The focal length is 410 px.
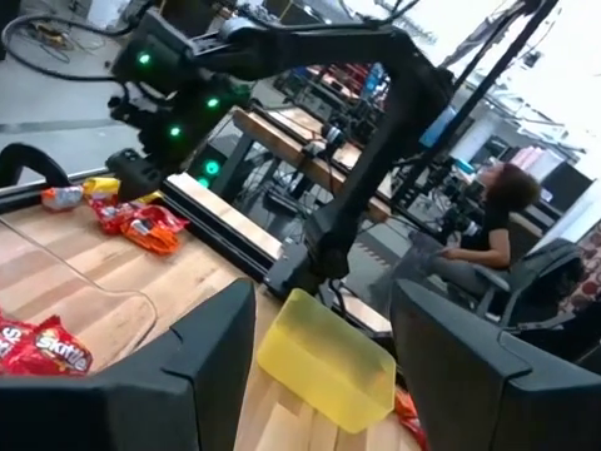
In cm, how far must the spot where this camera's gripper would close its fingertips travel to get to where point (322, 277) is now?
57.1

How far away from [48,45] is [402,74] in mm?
4079

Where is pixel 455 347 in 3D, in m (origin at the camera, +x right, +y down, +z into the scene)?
(0.028, 0.022, 0.074)

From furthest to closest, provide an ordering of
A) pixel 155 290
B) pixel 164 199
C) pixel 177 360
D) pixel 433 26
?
pixel 433 26 → pixel 164 199 → pixel 155 290 → pixel 177 360

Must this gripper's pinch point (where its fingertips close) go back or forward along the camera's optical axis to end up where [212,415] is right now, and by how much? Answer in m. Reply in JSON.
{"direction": "back", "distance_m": 0.044}

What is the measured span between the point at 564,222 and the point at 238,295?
176.69 inches

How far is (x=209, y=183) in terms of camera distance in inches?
87.85

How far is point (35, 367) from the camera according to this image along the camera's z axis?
13.08 inches

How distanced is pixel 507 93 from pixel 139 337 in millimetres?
5123

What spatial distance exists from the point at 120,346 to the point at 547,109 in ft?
16.957

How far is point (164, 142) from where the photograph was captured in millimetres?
480

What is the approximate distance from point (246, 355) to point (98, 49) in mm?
4903

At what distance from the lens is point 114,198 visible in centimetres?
60.6

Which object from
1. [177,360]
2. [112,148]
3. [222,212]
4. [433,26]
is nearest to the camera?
[177,360]

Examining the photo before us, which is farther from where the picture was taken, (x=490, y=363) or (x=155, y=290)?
(x=155, y=290)

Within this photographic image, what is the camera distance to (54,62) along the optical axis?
10.865 ft

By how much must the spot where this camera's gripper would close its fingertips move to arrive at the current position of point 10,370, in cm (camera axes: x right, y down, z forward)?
(-24.3, 9.8, 21.0)

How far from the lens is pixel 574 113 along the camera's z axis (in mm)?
4388

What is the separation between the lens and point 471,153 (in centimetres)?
452.2

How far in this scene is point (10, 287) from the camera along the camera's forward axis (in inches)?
16.33

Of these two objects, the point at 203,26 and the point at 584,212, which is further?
the point at 203,26

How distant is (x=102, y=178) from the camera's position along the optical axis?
60.4cm

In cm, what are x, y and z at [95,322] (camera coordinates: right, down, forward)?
(-22.8, 10.8, 44.2)

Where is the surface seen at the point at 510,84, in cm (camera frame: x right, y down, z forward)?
(234.8, -157.8, 458.7)

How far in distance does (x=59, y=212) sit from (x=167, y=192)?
0.216 m

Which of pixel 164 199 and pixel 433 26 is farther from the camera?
pixel 433 26

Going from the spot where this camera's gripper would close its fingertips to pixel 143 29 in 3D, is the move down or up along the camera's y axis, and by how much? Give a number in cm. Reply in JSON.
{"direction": "up", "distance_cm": 21.6}
